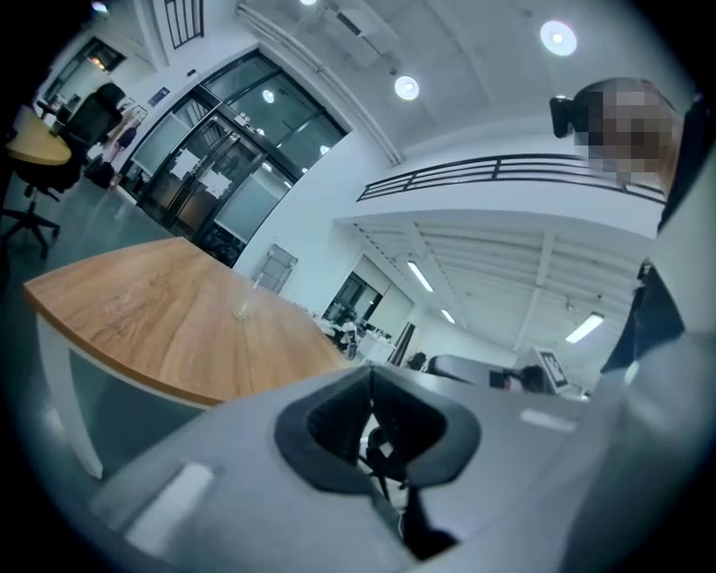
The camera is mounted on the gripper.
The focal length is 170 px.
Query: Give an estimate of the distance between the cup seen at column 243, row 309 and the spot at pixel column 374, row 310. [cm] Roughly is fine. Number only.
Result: 461
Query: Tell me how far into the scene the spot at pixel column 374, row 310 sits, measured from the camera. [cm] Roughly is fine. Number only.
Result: 496
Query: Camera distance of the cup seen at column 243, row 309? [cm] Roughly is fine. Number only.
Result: 46
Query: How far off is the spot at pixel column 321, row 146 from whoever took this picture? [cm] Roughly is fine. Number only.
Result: 293
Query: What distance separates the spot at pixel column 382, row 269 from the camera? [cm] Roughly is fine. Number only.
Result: 439
